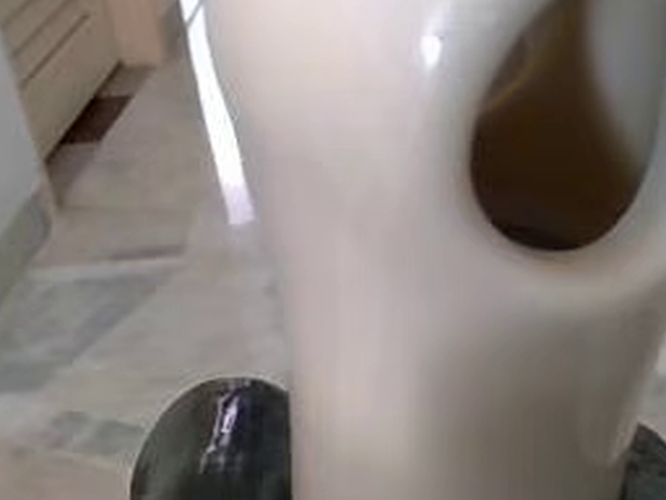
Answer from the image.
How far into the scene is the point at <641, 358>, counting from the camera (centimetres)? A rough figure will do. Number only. 6
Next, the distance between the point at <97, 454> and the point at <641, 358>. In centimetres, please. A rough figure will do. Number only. 118
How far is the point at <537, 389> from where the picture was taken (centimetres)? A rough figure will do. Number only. 6
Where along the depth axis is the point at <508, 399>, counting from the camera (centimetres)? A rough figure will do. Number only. 6
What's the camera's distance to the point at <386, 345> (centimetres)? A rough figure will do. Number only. 6
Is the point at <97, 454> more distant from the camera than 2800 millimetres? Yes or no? no
